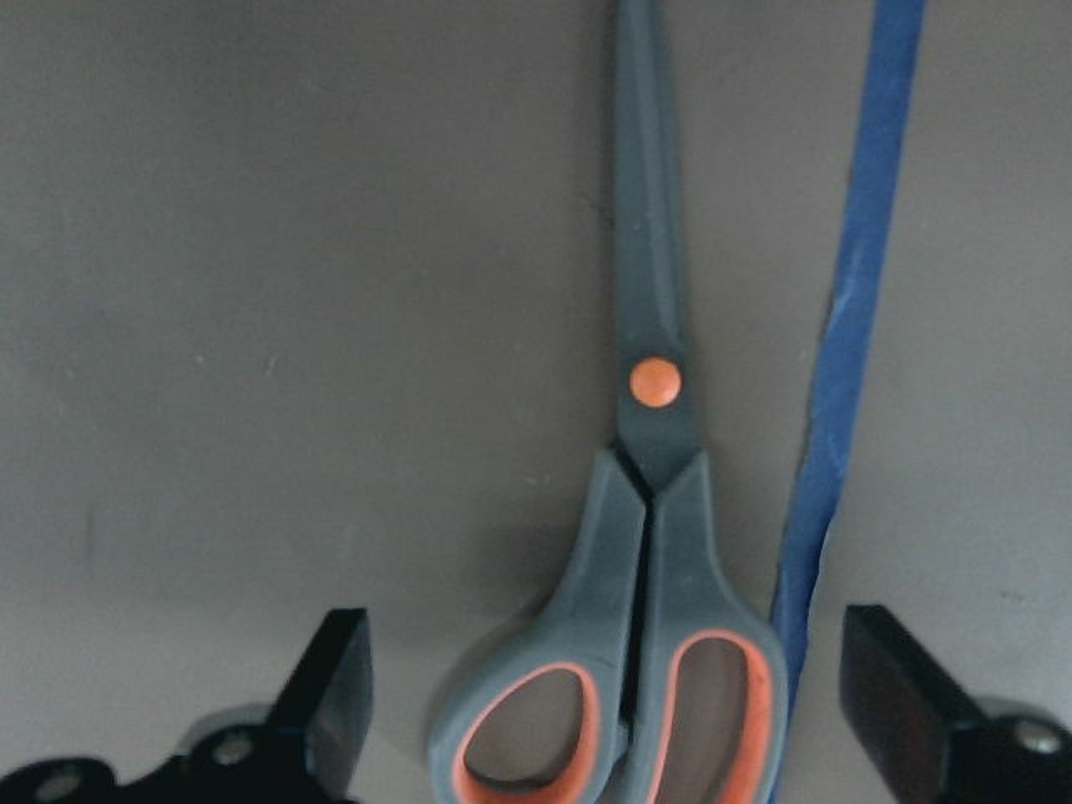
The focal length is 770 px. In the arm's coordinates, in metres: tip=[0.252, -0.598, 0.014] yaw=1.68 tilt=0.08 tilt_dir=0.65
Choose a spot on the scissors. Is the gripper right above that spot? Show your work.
Scissors: at (642, 595)
Where the gripper would land: (599, 679)
Offset right in the image ≈ 0.010 m
Offset up in the image ≈ 0.015 m
Image right, in the arm's axes = (cos(yaw), sin(yaw)) = (cos(1.68), sin(1.68)) = (-0.109, 0.994)
Image up, in the arm's axes = (-sin(yaw), cos(yaw)) = (-0.994, -0.109)
Move = offset right * image right + offset up * image up = 0.010 * (-0.109, 0.994) + 0.015 * (-0.994, -0.109) = (-0.016, 0.008) m
Goal = tip + move = (0.252, -0.598) + (-0.016, 0.008) = (0.236, -0.590) m
Length of the move = sqrt((-0.016)^2 + 0.008^2) = 0.018 m
Lined up (within 0.02 m)? 0.018 < 0.02, so yes
